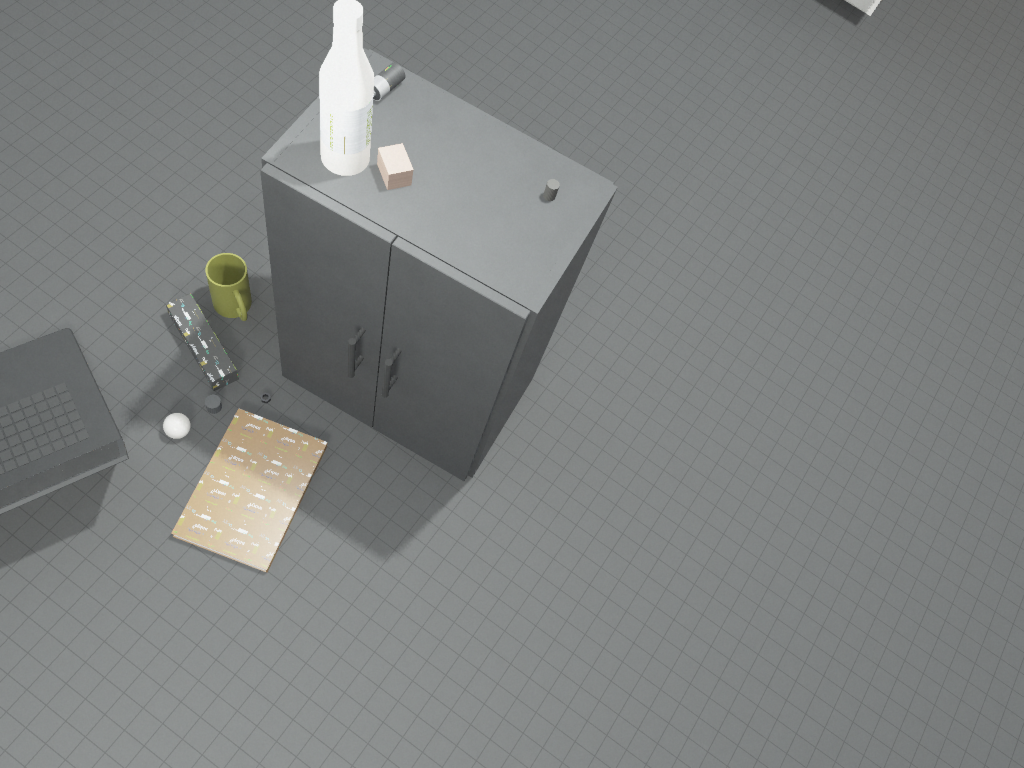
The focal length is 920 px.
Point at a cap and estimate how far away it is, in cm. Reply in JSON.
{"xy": [551, 190], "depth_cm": 114.9}
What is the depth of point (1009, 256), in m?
2.048
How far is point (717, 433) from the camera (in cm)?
172.1
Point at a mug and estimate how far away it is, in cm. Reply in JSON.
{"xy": [233, 295], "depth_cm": 158.4}
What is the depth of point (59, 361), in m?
1.546
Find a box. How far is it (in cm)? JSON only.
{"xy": [202, 342], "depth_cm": 157.7}
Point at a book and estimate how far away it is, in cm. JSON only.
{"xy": [250, 490], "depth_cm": 150.1}
